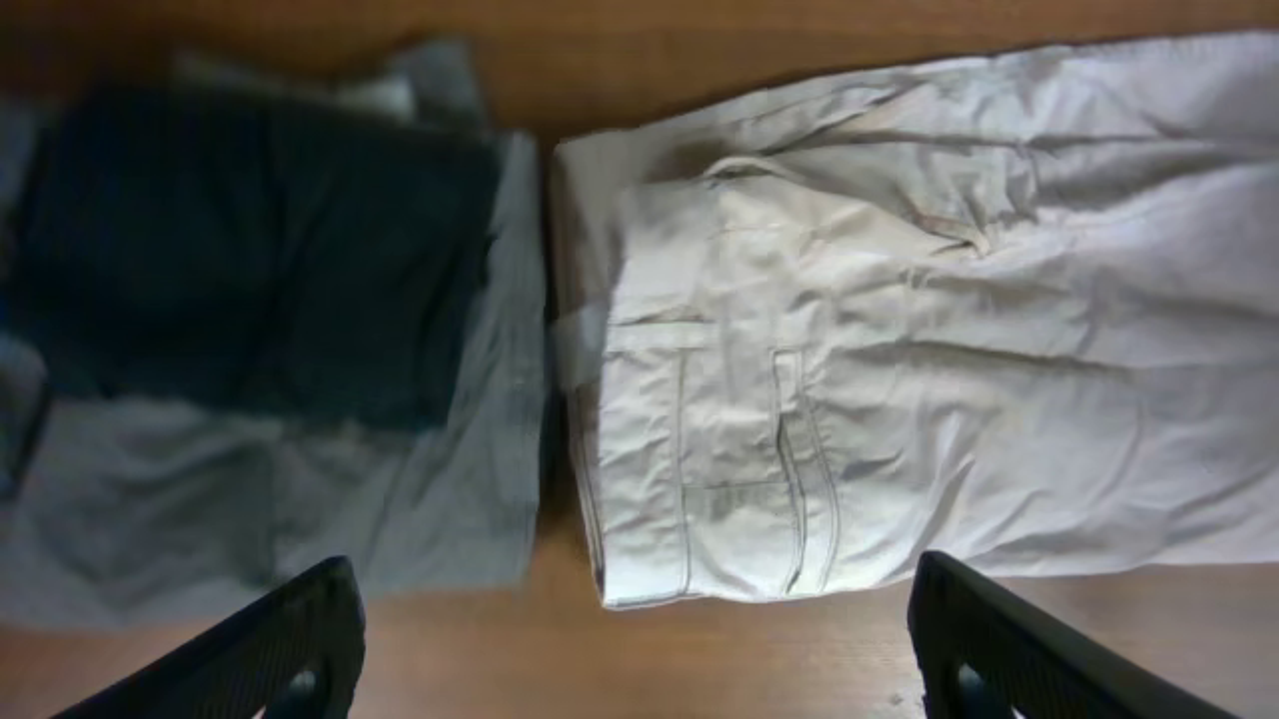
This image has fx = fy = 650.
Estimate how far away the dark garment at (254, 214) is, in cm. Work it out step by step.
Actual size ≈ 13.3 cm
Edge pixels: (233, 409), (267, 101)
Size in pixels = √((267 - 233)² + (409 - 101)²) = 310 px
Depth = focal length × actual size / size in pixels = 650 × 13.3 / 310 = 27.9 cm
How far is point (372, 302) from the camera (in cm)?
25.8
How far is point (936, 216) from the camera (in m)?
0.313
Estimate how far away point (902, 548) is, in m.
0.317
